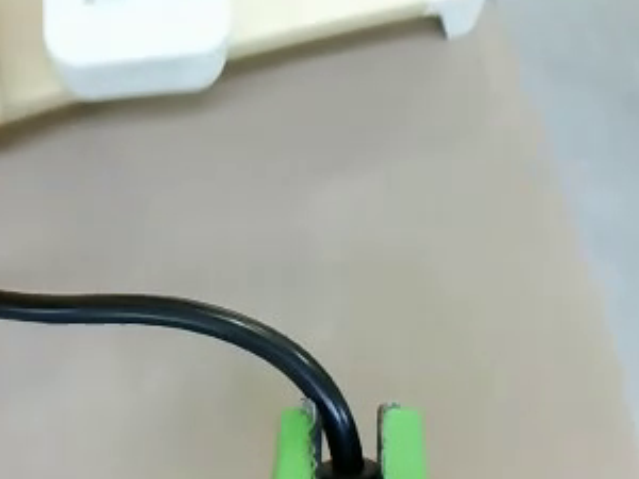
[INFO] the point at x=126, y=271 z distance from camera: 34.4cm
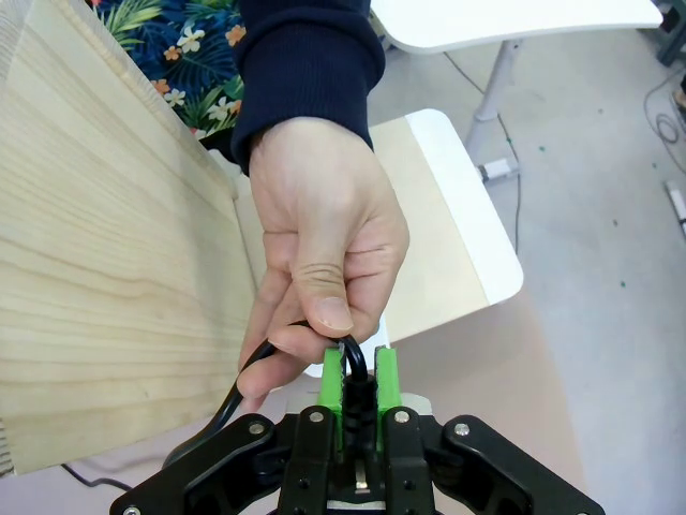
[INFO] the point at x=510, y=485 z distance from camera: 7.5cm
